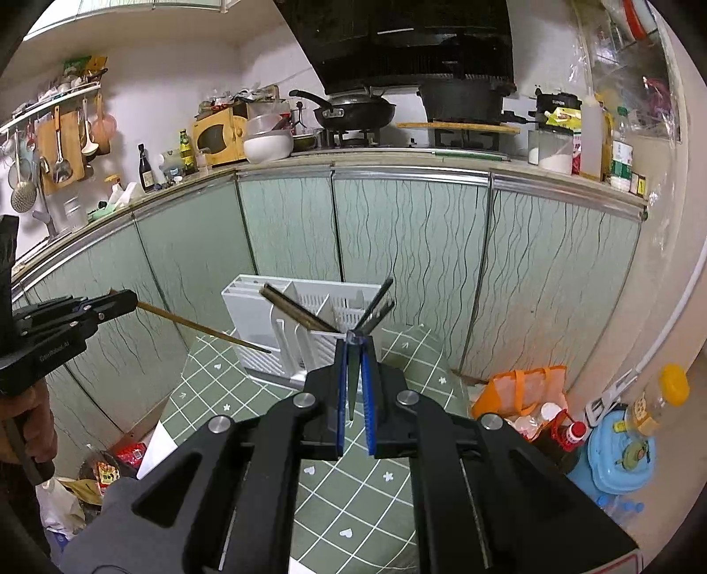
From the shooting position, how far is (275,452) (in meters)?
0.057

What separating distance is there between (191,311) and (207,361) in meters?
0.497

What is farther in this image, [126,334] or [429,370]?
[126,334]

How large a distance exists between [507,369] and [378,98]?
101.9cm

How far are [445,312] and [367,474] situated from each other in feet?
1.878

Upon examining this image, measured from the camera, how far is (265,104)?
1061 mm

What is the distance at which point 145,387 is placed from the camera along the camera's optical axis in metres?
0.723

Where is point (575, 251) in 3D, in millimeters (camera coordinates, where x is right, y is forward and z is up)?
(544, 487, 74)

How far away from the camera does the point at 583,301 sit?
52.0 centimetres

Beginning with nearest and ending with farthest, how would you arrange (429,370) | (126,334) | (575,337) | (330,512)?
(330,512) < (429,370) < (575,337) < (126,334)

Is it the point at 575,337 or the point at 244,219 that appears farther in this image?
the point at 244,219

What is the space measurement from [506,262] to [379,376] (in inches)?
25.13

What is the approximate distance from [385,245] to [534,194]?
0.438 meters

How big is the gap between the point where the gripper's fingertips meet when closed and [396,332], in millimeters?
436

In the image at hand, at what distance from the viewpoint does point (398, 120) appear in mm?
1070

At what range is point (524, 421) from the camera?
1.747ft

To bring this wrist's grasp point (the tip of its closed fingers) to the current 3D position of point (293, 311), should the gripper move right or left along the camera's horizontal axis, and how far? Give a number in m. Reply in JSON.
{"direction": "left", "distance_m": 0.067}

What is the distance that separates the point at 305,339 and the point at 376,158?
1.719ft

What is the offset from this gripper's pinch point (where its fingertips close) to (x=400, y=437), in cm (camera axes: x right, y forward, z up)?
(1.3, -6.2, -0.8)

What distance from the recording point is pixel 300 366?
400 millimetres

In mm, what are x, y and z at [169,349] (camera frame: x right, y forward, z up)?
(-665, 815, -244)

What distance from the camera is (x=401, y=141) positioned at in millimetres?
1118

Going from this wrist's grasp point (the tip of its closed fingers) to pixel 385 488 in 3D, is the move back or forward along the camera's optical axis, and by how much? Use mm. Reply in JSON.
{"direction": "forward", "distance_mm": 153}

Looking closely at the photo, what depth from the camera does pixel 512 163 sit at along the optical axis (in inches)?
21.05

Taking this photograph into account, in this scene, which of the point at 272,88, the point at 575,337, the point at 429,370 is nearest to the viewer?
the point at 429,370

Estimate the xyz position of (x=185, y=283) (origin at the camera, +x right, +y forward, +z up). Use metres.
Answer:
(-0.591, 0.851, -0.005)

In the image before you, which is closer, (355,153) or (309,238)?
(355,153)
